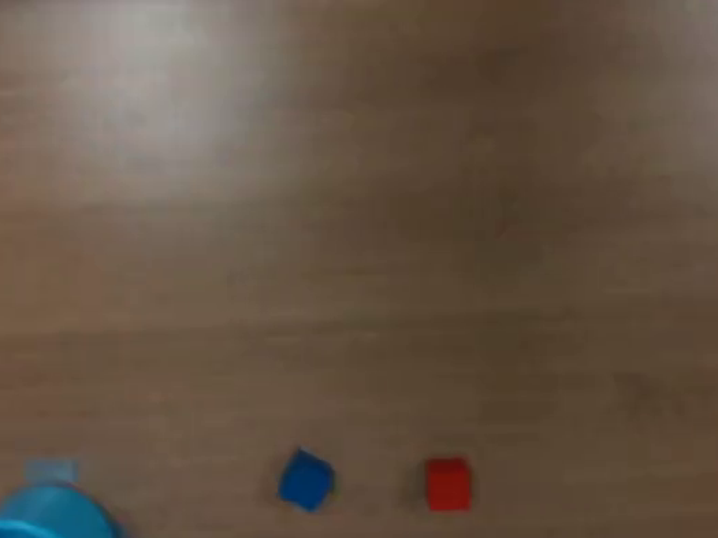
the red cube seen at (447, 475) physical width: 2.6 cm
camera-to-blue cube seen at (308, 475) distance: 51.4 cm
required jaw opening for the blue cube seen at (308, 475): 3.0 cm
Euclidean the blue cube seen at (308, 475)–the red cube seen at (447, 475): 8.6 cm
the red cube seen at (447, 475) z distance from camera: 51.4 cm
